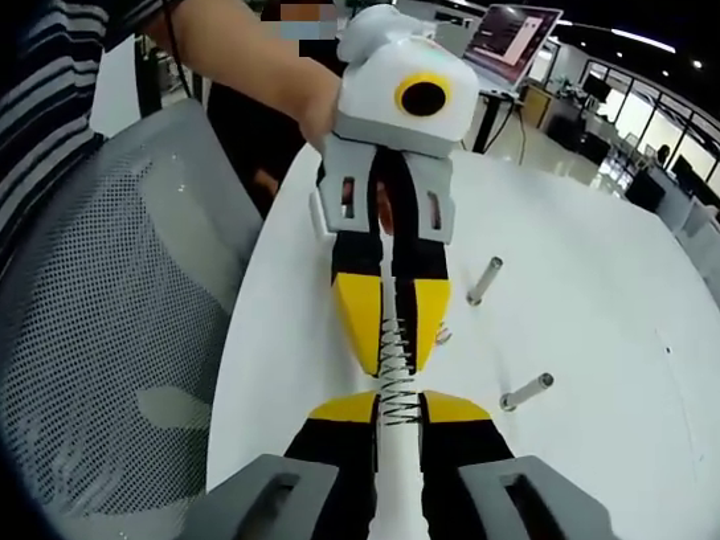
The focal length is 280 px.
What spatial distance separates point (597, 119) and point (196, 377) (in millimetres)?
5645

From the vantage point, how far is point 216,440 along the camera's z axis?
0.518ft

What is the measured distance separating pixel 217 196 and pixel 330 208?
0.180 metres

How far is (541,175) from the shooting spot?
51.6 centimetres

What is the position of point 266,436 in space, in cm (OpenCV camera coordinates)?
(-7.0, 11.7, 16.7)

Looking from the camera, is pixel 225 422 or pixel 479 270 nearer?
pixel 225 422

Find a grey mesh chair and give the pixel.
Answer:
[102,358]

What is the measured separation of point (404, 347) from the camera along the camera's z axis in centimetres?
13.5

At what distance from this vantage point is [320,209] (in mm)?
139

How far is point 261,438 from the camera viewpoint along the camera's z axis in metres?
0.165

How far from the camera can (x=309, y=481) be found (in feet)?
0.164

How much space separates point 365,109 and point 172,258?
0.187 metres

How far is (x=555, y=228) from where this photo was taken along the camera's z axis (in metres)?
0.377

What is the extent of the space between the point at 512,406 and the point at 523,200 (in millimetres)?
370

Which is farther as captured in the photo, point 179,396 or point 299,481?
point 179,396

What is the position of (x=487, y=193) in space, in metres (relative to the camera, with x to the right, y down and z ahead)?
(0.207, -0.127, 0.415)

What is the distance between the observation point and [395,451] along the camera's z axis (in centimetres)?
16.7

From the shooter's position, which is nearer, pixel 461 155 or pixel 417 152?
pixel 417 152
